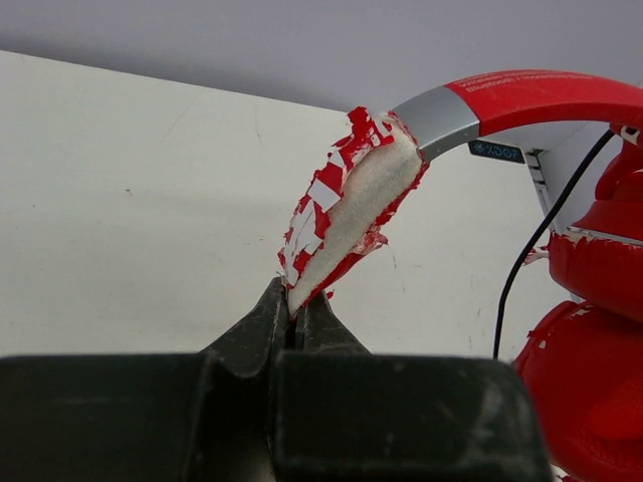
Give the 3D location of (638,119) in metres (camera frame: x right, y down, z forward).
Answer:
(0.082, -0.031, 0.098)

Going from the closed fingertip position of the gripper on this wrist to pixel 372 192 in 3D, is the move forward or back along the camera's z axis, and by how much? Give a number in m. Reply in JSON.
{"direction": "back", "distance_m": 0.054}

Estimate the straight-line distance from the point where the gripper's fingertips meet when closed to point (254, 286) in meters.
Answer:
0.284

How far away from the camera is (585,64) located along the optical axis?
518 mm

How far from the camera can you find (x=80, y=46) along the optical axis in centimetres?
45.5

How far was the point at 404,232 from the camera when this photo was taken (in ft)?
1.688

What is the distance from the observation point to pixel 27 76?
0.446 m

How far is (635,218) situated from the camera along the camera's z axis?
0.406ft

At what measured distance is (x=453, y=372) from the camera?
3.4 centimetres

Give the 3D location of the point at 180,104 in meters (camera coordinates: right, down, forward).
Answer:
(-0.167, -0.175, 0.491)

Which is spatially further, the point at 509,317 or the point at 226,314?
the point at 509,317

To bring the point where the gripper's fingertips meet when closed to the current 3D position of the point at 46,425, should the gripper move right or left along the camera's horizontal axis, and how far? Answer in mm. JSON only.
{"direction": "left", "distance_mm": 16}

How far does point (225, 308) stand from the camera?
0.408 m

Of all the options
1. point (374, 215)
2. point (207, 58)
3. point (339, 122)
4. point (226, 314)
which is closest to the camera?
point (374, 215)

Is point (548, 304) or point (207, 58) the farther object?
point (548, 304)

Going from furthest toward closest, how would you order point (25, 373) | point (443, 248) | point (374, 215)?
1. point (443, 248)
2. point (374, 215)
3. point (25, 373)

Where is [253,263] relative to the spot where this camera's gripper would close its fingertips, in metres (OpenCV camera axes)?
(-0.061, 0.004, 0.287)

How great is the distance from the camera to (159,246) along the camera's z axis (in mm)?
413

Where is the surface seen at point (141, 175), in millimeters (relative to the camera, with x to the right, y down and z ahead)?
(-193, -78, 439)

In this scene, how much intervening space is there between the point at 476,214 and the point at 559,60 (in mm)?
223

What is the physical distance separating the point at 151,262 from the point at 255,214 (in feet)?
0.416

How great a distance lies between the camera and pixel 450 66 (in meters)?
0.510

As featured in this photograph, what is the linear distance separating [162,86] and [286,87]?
0.522 feet

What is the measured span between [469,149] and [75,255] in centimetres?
55.7

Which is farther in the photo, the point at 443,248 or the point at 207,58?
the point at 443,248

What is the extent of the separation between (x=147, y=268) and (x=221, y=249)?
0.078 m

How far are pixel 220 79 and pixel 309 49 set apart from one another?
12.4cm
